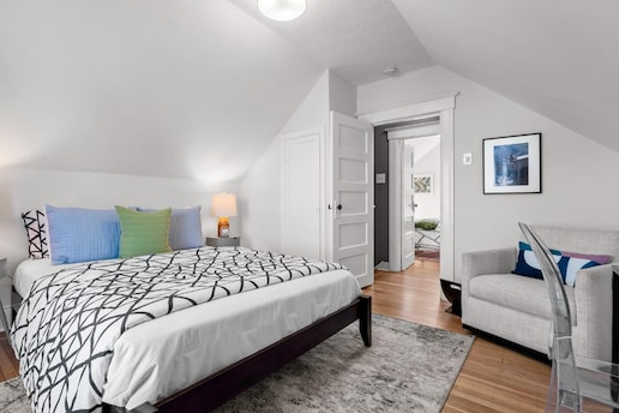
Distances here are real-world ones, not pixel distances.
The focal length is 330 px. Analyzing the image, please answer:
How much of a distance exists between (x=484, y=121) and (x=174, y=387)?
11.3 ft

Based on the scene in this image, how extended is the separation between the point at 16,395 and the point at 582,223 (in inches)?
165

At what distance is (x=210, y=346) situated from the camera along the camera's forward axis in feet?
4.50

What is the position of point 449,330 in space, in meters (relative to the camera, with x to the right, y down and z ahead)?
(1.11, 1.00, 2.74)

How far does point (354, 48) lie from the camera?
3195 mm

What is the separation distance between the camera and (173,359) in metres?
1.22

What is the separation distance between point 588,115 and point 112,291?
3196 millimetres

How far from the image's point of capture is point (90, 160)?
294 cm

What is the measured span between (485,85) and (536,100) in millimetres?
632

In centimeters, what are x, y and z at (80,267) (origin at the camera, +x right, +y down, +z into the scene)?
(-157, 42, 211)

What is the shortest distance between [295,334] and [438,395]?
833 millimetres

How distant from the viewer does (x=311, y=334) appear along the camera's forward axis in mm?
1907

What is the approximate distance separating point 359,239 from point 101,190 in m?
2.89

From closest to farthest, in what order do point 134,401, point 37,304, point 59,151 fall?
point 134,401, point 37,304, point 59,151

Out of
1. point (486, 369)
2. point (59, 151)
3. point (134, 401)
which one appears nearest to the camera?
point (134, 401)

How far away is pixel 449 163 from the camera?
3.56 meters

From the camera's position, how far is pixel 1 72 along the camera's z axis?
2010 mm

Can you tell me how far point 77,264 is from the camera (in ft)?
7.35

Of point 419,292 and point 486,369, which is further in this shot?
point 419,292

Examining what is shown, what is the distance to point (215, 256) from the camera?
2580 millimetres

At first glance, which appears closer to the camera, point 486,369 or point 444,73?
point 486,369

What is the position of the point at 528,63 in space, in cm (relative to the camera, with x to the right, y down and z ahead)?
(138, -92, 219)
